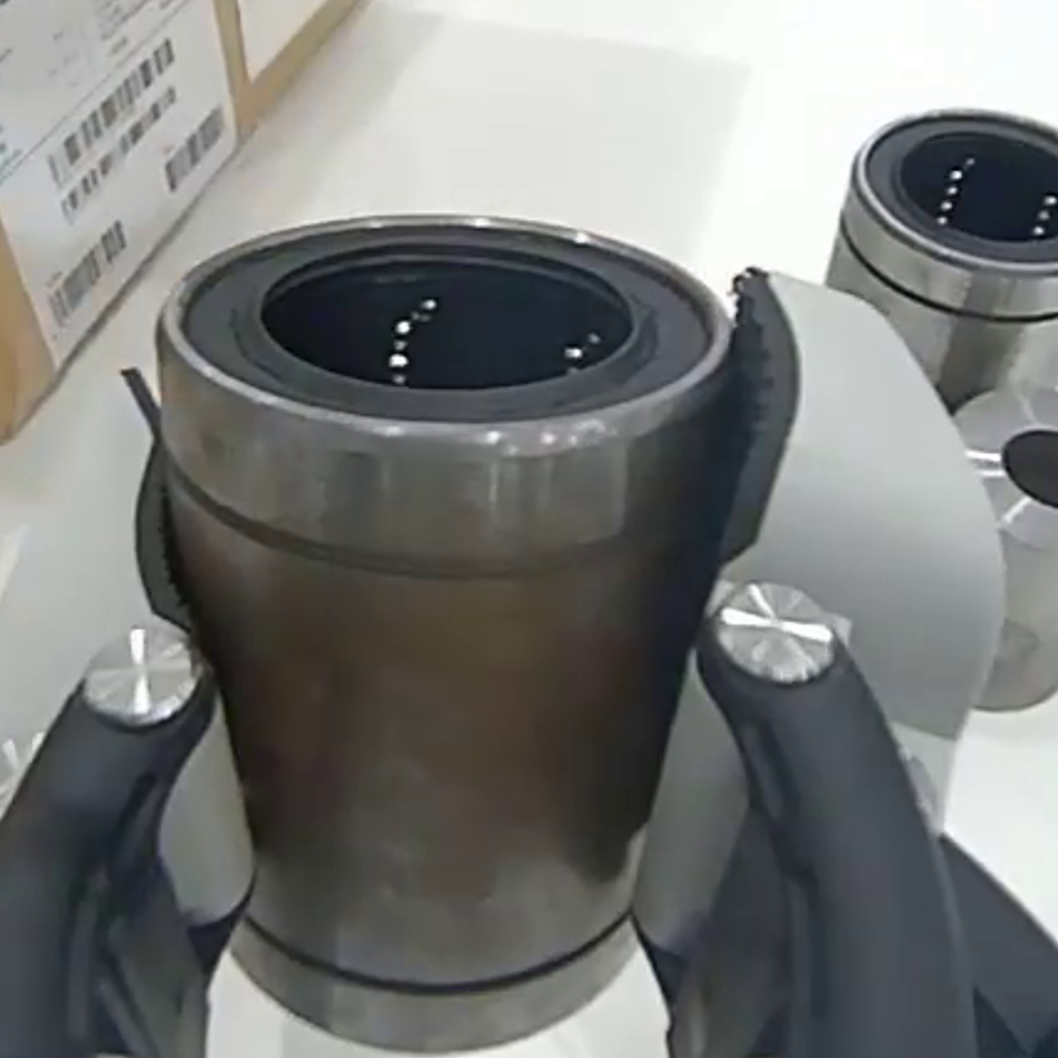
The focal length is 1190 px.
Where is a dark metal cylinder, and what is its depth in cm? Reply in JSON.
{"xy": [444, 457], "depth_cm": 8.5}
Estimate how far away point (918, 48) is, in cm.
38.6
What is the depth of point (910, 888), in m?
0.071
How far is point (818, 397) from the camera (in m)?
0.098
